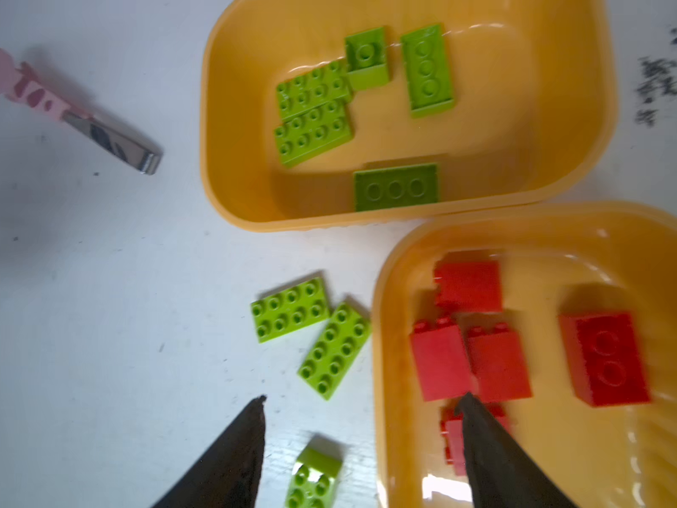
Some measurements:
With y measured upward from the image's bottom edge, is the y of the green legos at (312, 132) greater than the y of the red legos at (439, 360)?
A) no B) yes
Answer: B
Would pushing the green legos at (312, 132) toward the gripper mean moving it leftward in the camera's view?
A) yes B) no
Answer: B
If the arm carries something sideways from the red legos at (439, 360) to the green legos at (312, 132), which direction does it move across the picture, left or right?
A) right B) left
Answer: B
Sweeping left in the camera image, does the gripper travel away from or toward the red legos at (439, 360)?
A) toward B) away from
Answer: B
